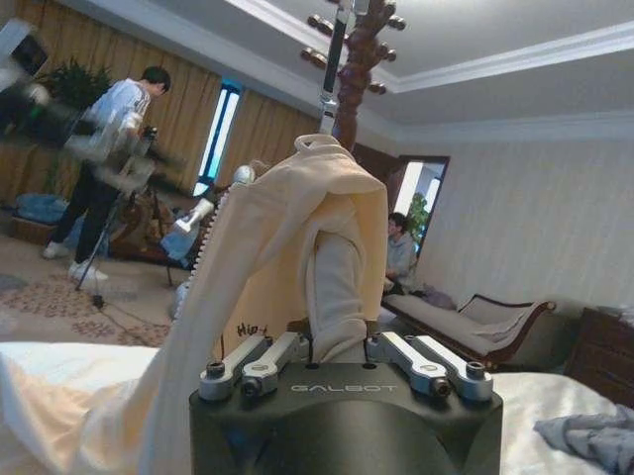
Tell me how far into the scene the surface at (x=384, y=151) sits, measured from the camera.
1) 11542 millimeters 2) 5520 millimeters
2)

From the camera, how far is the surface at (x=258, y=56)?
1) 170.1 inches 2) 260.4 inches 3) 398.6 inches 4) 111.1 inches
1)

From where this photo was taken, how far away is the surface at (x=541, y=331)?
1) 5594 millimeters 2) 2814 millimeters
2)

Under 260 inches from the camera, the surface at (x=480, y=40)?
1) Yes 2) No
1)

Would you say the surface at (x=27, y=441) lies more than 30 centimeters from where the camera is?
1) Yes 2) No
1)

